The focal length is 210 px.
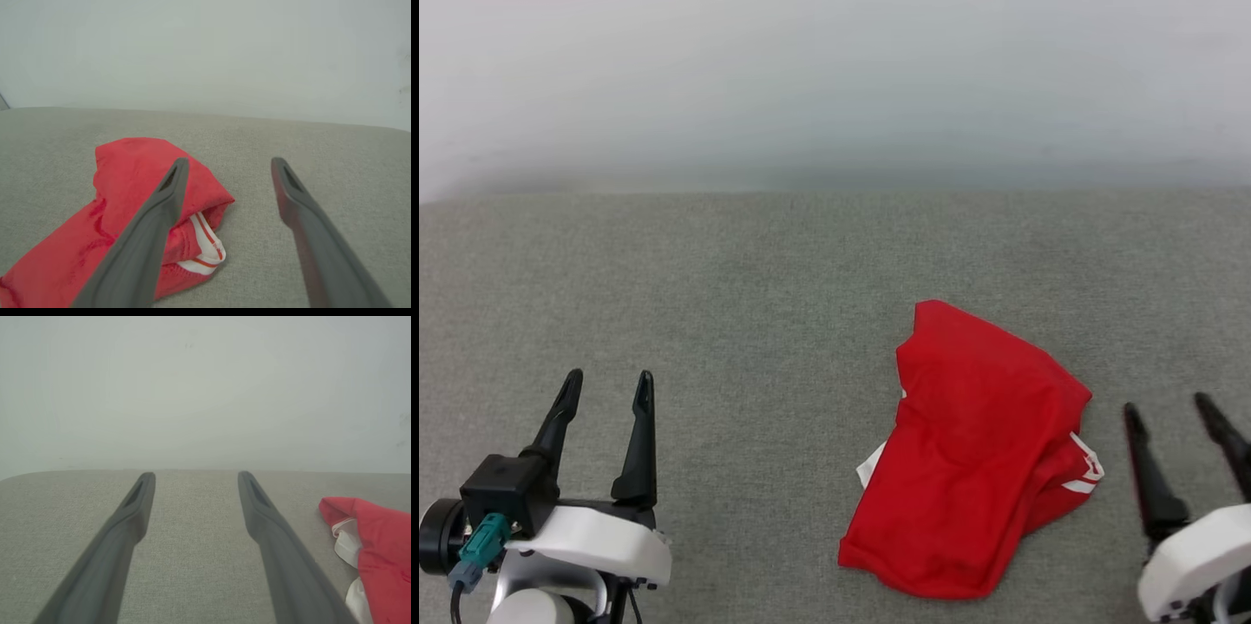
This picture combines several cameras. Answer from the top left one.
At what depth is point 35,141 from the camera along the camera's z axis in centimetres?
42.0

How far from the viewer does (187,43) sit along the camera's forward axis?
56.8cm

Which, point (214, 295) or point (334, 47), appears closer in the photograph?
point (214, 295)

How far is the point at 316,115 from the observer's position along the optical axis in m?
0.597

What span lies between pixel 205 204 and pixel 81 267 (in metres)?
0.121

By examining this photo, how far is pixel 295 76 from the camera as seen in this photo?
547 mm

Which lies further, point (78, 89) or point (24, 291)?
point (78, 89)

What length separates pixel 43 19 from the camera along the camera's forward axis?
627 mm

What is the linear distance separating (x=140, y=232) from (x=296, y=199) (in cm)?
5.8

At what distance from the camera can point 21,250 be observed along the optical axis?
24.7 cm

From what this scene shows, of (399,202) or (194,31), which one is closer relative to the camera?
(399,202)

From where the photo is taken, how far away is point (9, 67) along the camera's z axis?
2.516ft

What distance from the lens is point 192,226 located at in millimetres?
195

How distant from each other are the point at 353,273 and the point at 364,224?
234 millimetres

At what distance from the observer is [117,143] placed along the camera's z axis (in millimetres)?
248

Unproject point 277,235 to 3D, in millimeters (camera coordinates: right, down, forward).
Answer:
(81, 93, 229)

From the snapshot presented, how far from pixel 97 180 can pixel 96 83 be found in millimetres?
601

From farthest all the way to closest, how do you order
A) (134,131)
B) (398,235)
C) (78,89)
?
(78,89), (134,131), (398,235)

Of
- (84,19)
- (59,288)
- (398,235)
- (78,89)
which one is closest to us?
(59,288)

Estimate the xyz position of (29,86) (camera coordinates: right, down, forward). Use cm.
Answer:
(-63.8, -24.6, 80.0)

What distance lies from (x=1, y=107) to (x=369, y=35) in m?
1.286

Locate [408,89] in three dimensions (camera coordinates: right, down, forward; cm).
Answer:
(53.8, -17.1, 48.8)

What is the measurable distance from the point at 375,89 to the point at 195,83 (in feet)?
1.649
